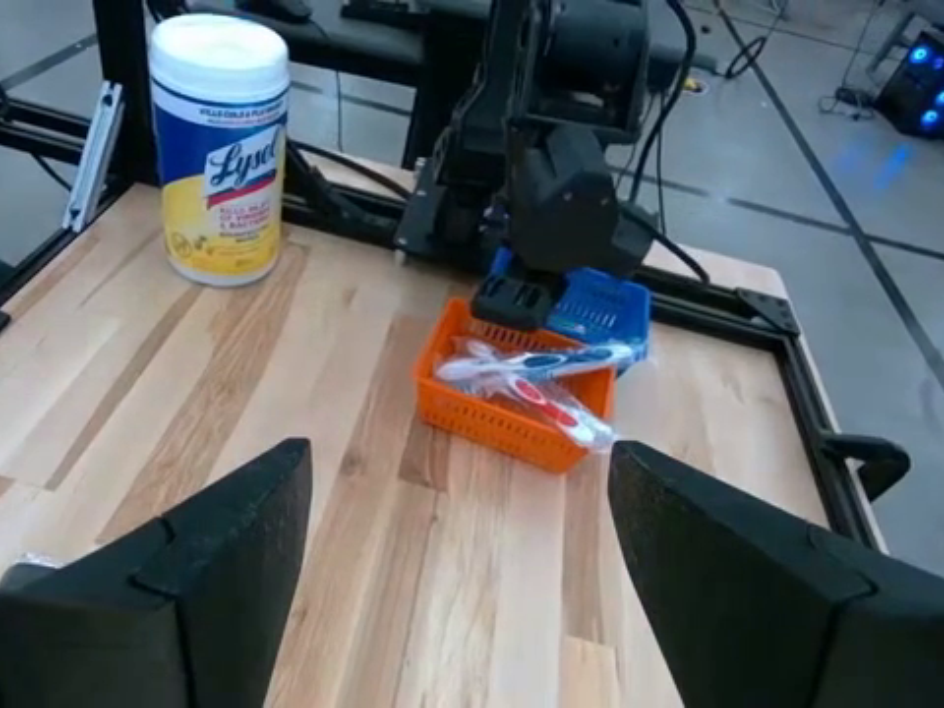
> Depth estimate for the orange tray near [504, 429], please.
492 mm.
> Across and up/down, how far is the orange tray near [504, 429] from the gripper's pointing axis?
67 mm to the right / 170 mm down.
